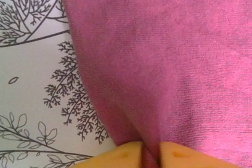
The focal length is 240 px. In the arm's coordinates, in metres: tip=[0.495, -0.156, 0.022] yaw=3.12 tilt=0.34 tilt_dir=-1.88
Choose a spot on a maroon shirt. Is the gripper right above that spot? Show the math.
Maroon shirt: pixel (206, 40)
Where the gripper would land: (151, 152)
Error right in the picture ≈ 0.020 m
Error up in the picture ≈ 0.043 m
Picture right, in the arm's axes = (cos(yaw), sin(yaw)) = (cos(3.12), sin(3.12)) = (-1.000, 0.022)
Picture up, in the arm's axes = (-sin(yaw), cos(yaw)) = (-0.022, -1.000)
Move = error right × picture right + error up × picture up = 0.020 × (-1.000, 0.022) + 0.043 × (-0.022, -1.000) = (-0.021, -0.043) m
New position = tip + move = (0.495, -0.156) + (-0.021, -0.043) = (0.474, -0.199) m
Length of the move = √((-0.021)² + (-0.043)²) = 0.048 m
Lined up (within 0.02 m)? 0.048 ≥ 0.02, so no
